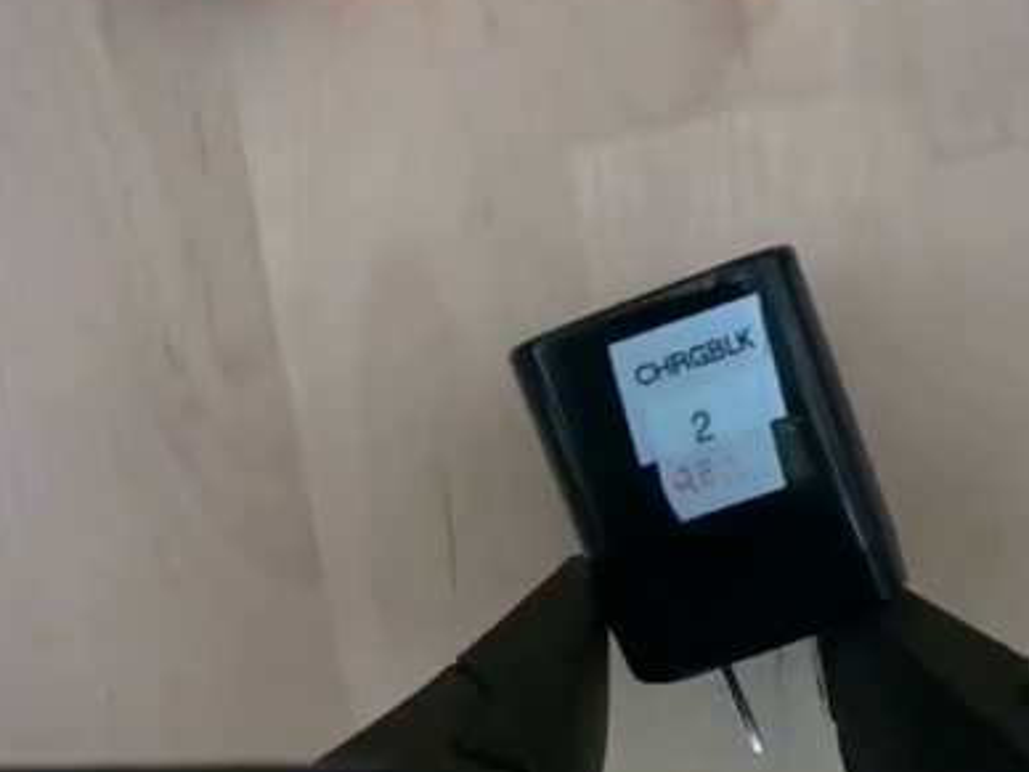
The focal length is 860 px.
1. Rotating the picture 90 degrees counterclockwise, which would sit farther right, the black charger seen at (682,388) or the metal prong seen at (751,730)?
The metal prong.
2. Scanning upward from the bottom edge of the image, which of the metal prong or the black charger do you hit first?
The metal prong.
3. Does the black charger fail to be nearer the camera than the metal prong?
No.
